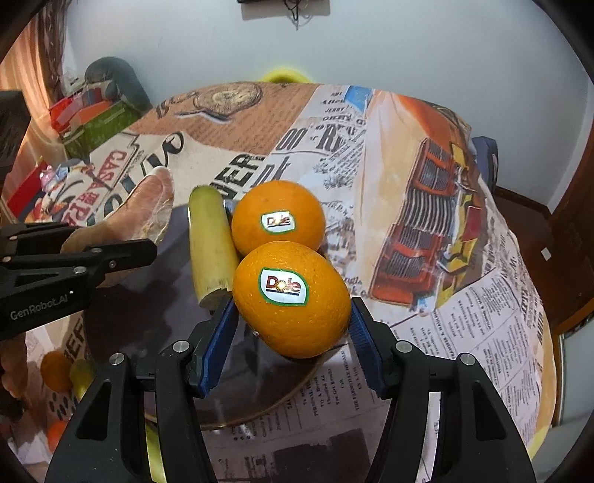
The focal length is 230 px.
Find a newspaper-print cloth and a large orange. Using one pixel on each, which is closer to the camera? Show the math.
Newspaper-print cloth: at (419, 240), depth: about 17.4 cm
Large orange: at (289, 292), depth: about 8.4 cm
Comparison: 8.4 < 17.4
Closer to the camera: large orange
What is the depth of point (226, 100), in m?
0.354
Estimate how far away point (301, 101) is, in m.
0.346
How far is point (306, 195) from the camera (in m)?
0.149
